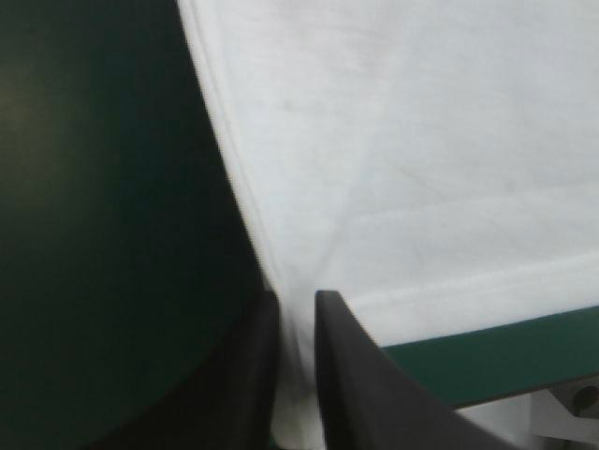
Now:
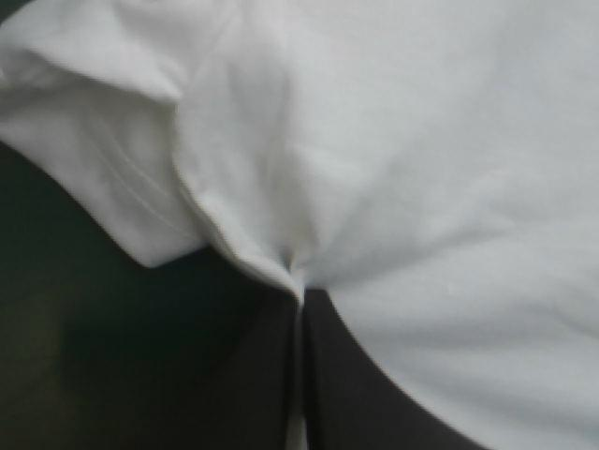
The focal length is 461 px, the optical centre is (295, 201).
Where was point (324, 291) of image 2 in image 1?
moved
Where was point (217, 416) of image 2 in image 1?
on the gripper
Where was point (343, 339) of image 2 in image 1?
on the gripper
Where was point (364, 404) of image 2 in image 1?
on the gripper
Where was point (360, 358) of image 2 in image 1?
on the gripper
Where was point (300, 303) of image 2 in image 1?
on the gripper
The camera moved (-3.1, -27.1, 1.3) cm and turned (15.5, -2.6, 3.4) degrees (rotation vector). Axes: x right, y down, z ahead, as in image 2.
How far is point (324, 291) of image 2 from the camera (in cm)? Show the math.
In image 1: it moved, so can't triangulate
Estimated depth ~ 11.5 cm
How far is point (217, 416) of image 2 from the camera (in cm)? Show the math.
In image 1: it moves with the camera, so can't triangulate
Estimated depth ~ 6.6 cm
